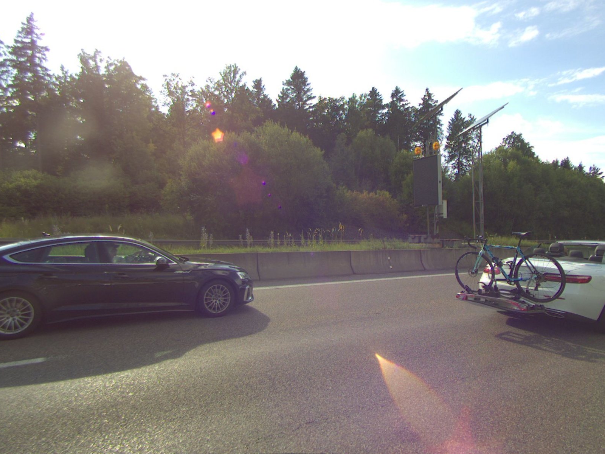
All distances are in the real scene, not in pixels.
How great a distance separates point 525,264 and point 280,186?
104 ft

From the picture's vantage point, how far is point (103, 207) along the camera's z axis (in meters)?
36.3

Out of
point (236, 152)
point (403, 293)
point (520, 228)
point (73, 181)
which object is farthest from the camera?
point (520, 228)

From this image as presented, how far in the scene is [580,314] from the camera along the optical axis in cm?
540

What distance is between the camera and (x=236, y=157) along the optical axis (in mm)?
33752

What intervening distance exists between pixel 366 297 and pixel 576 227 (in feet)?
244

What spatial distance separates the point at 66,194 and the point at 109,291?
36.4 metres

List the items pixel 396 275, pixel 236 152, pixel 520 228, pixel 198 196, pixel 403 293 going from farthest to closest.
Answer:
1. pixel 520 228
2. pixel 236 152
3. pixel 198 196
4. pixel 396 275
5. pixel 403 293

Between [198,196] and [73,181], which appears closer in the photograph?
[198,196]

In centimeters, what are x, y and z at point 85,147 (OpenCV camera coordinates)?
(-3725, -1313, 6354)

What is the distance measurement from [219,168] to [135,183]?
1704 centimetres

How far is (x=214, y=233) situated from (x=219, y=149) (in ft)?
23.4

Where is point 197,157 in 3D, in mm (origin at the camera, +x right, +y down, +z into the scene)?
(-9518, -6084, 33698)

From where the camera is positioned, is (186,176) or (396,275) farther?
(186,176)

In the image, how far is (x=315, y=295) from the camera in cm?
831

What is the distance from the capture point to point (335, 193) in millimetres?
44142

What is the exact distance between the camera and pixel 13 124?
6752 cm

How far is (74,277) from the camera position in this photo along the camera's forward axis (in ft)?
17.0

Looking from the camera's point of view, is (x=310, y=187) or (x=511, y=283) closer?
(x=511, y=283)

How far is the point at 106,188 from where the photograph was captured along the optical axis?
3641cm

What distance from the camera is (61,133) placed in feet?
225

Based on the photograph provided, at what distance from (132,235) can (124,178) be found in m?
19.2

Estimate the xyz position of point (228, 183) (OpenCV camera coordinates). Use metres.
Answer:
(-6.57, -3.69, 32.93)
